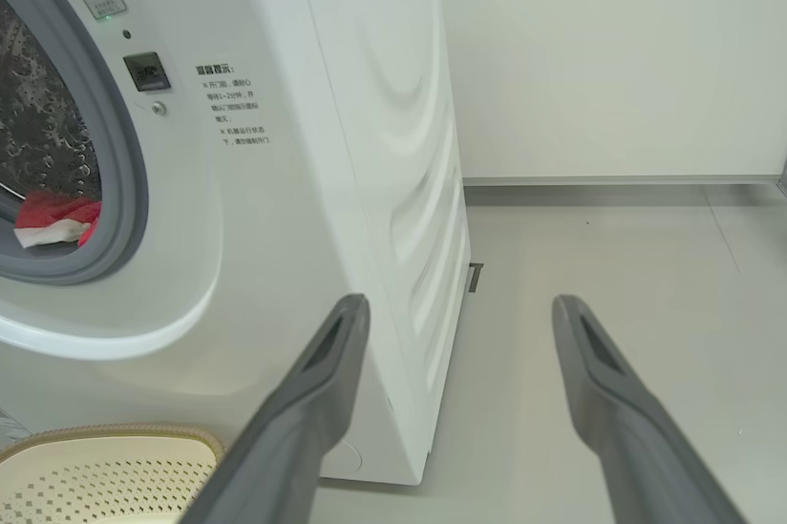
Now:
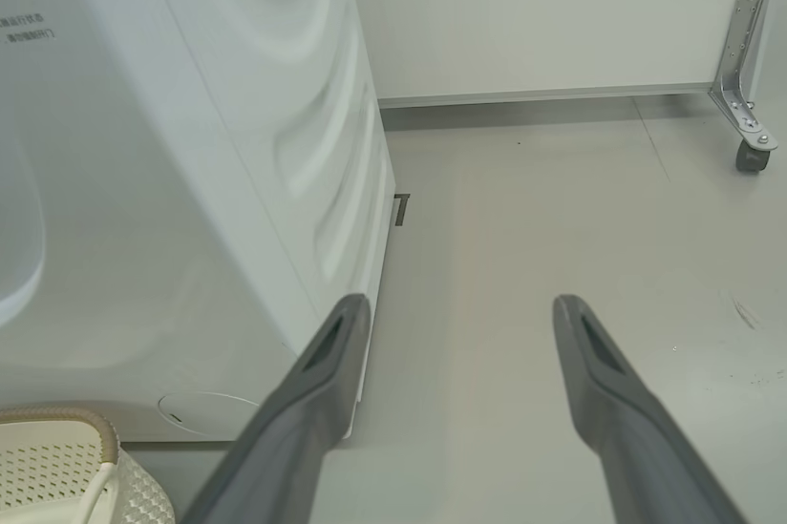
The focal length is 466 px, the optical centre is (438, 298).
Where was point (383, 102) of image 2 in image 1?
[466, 181]
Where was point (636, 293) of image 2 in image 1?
[702, 372]
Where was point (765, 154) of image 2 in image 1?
out of view
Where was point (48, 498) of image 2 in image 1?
[148, 509]
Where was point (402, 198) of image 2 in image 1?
[476, 266]
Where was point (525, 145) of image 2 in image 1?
[595, 225]
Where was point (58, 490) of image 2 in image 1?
[159, 502]
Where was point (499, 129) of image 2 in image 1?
[571, 209]
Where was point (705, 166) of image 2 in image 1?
[773, 255]
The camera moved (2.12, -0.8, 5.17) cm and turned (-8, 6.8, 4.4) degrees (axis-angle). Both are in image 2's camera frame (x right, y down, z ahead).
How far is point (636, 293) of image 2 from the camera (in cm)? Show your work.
Same point in image 1: (702, 372)
Lens distortion: small
With the camera's turn undone = (702, 372) rotated by (8, -6.8, -4.4) degrees = (633, 287)
Parallax in y = 287 - 293 = -6 px, too small to triangulate
Depth by eye ≈ 59.0 cm
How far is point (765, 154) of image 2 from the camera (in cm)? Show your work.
Same point in image 1: out of view, so can't triangulate
Depth by eye ≈ 68.1 cm
